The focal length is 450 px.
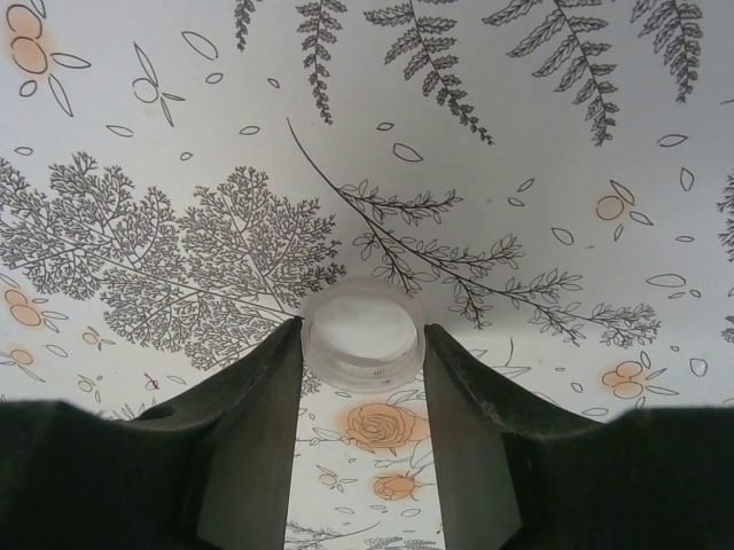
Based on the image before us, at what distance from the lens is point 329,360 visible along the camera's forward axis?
163 mm

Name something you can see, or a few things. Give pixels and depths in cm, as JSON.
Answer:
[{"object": "floral table mat", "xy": [516, 138], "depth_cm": 11.8}, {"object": "white cap", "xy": [365, 327], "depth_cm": 15.5}]

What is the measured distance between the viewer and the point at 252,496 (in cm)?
8.0

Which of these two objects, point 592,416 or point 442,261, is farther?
point 592,416

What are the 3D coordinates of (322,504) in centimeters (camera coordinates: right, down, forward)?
(-2.2, 11.0, 21.2)

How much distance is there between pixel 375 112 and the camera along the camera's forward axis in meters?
0.119

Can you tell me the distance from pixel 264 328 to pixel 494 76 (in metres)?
0.108

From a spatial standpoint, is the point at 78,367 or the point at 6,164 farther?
the point at 78,367

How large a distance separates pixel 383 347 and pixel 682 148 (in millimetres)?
105

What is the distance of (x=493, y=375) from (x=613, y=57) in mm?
80

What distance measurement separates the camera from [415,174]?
126 millimetres

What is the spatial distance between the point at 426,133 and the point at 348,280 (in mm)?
52

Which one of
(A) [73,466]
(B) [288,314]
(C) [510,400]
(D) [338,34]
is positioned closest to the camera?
(A) [73,466]

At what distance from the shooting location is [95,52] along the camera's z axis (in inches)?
4.63

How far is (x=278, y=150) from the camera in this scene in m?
0.126

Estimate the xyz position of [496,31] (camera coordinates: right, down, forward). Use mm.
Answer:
(30, -57, 106)

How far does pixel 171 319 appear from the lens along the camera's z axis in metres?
0.162

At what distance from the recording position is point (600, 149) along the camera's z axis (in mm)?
118
